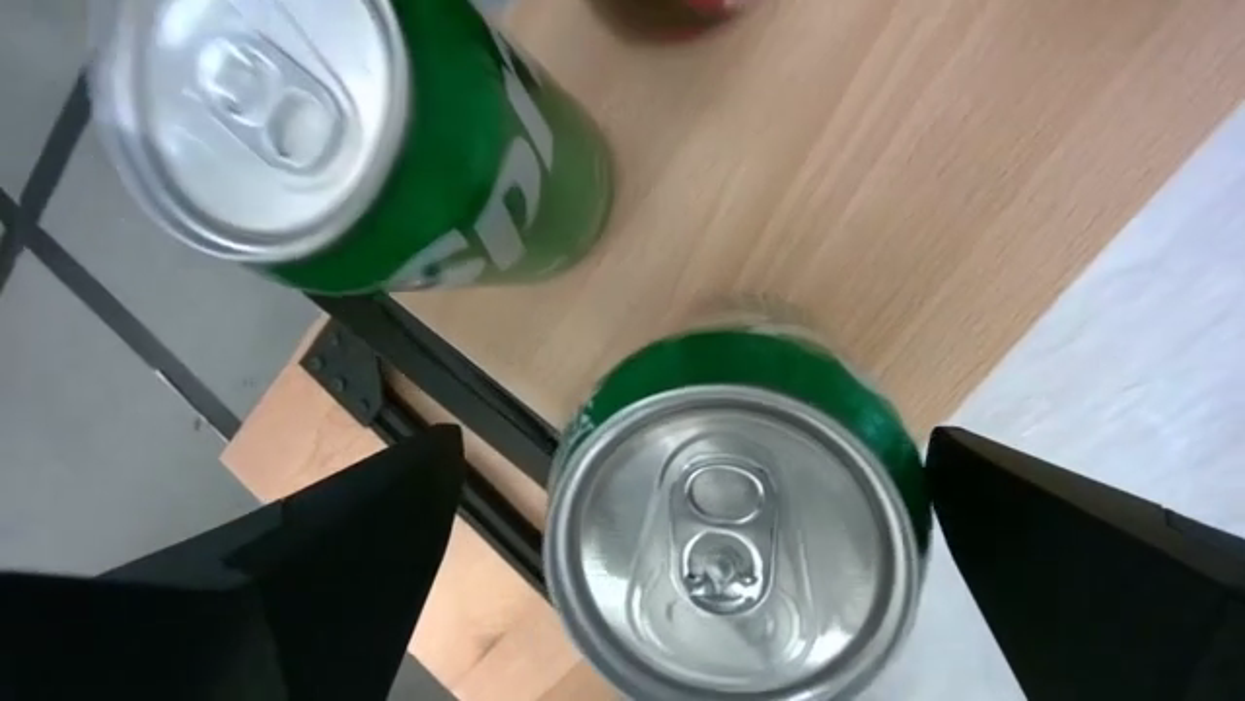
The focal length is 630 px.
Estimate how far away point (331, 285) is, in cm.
11.4
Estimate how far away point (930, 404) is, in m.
0.191
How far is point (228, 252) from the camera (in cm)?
10.3
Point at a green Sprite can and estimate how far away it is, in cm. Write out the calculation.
Position in the image: (736, 528)
Edges: (551, 512), (928, 512)
Apparent size = 928 - 551 = 377 px
Actual size ~ 5.5 cm
Depth = focal length * actual size / apparent size = 630 * 5.5 / 377 = 9.2 cm
